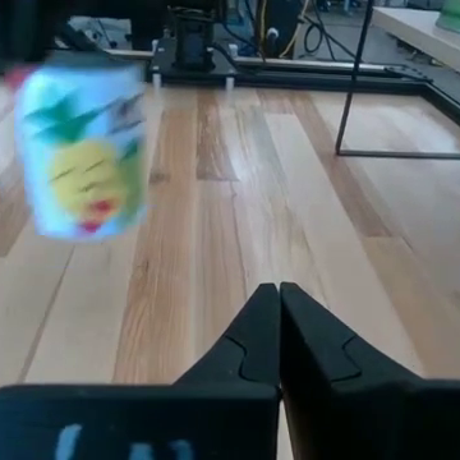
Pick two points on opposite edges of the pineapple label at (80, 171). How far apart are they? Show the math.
True size ≈ 8.3 cm
Opposite edges: (78, 71), (82, 238)
Size in pixels = √((82 − 78)² + (238 − 71)²) = 167 px
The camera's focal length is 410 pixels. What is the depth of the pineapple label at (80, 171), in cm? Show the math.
Distance from the camera = focal length × true size ÷ size in pixels = 410 × 8.3 ÷ 167 = 20.4 cm
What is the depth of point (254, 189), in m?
0.385
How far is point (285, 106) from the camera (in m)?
0.571
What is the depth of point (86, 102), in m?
0.189
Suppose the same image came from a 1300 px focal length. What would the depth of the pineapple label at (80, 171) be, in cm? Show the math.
Distance from the camera = focal length × true size ÷ size in pixels = 1300 × 8.3 ÷ 167 = 64.6 cm
